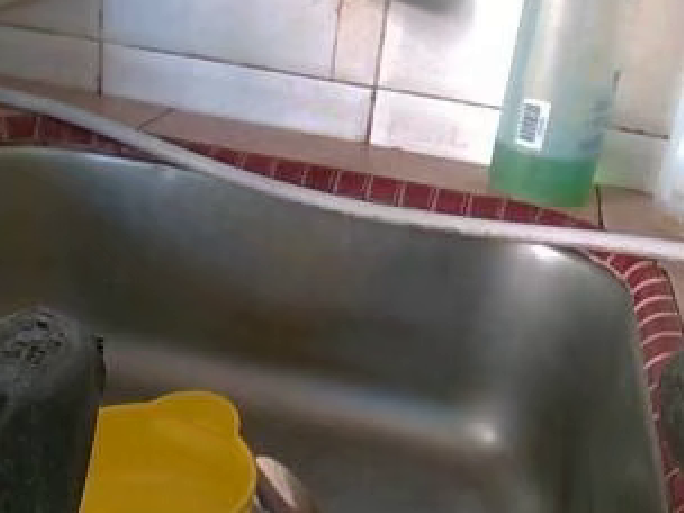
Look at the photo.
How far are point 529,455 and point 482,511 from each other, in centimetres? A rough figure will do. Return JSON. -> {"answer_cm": 4}
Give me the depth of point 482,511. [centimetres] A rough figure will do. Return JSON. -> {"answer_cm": 49}
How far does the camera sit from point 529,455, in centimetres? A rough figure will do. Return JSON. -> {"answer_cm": 50}
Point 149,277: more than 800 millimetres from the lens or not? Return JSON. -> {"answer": false}
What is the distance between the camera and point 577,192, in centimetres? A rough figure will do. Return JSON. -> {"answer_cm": 52}
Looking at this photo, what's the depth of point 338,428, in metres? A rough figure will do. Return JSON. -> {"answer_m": 0.54}
